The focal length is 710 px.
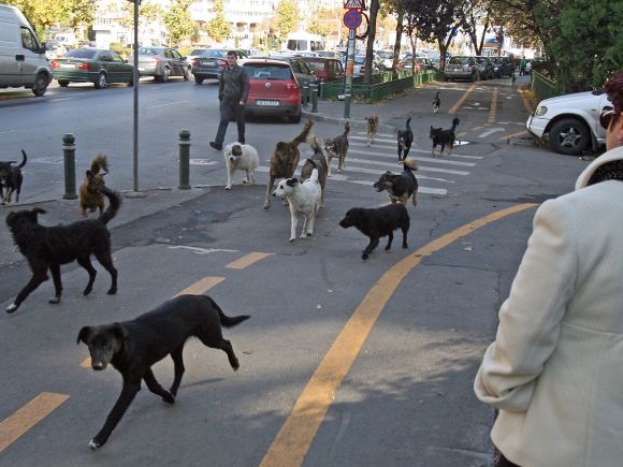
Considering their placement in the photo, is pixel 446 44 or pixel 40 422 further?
pixel 446 44

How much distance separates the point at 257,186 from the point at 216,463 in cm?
863

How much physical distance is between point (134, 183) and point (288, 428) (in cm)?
746

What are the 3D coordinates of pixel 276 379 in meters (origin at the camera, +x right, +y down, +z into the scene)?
(-0.23, 0.99, 4.83)

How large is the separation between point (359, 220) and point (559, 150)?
36.4 feet

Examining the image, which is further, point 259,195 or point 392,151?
point 392,151

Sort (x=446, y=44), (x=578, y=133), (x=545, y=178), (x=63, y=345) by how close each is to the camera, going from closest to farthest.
(x=63, y=345) < (x=545, y=178) < (x=578, y=133) < (x=446, y=44)

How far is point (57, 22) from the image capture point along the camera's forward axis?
2279 inches

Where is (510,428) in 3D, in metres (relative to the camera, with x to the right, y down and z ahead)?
(0.60, 0.59, 2.13)

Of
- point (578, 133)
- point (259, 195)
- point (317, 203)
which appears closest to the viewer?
point (317, 203)

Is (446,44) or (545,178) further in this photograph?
(446,44)

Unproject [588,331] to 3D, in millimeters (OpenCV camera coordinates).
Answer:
(768, 271, 1944)

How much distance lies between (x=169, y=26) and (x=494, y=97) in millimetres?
43127

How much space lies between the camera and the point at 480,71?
5320 cm

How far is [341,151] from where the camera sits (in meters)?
13.9

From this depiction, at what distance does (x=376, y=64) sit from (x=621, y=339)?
145 ft

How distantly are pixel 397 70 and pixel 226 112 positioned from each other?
92.3 ft

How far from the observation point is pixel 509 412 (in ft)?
7.02

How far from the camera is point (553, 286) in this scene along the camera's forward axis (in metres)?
1.88

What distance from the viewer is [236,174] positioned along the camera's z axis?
13324mm

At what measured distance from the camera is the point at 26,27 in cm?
2448

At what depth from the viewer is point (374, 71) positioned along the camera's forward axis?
40992mm

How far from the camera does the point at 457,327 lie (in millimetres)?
5795
